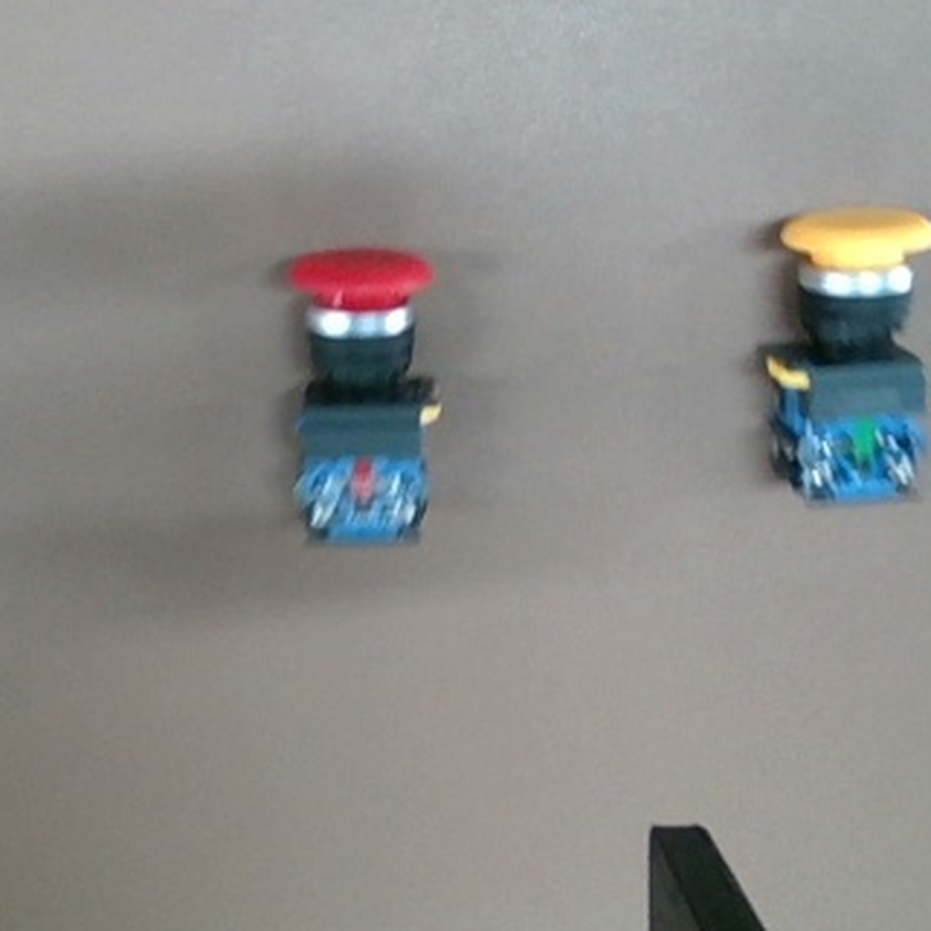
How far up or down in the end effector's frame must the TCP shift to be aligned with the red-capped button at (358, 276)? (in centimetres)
up by 8.6
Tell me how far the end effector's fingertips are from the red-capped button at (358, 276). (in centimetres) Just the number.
16.3
